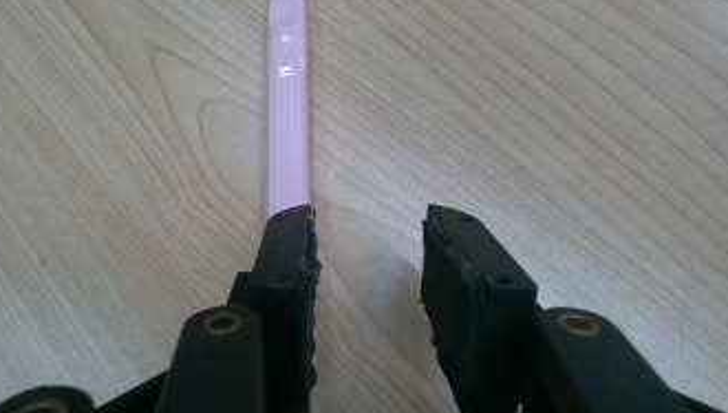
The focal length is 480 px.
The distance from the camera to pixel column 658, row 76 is 14.7 cm.
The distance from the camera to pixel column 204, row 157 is 14.0 cm.
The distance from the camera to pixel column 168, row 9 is 15.7 cm.
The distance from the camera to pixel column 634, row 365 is 6.4 cm.
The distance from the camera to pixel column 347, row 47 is 15.1 cm.
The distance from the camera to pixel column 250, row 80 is 14.8 cm.
